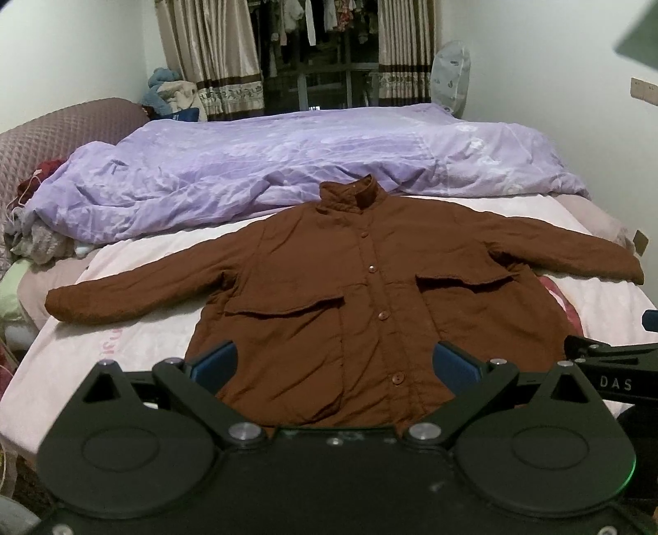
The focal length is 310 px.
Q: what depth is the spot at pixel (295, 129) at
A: 52 inches.
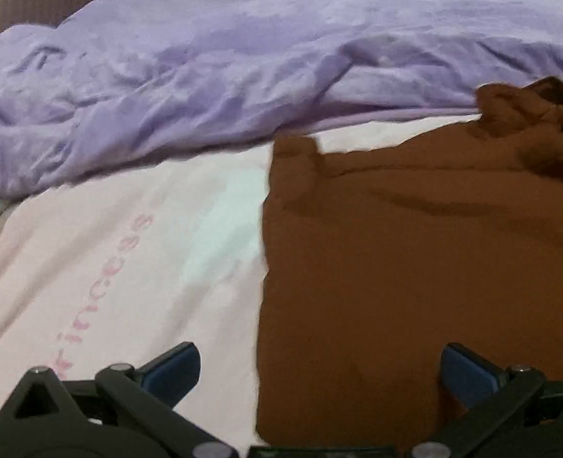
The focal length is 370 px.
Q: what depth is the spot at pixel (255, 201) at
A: 13 inches.
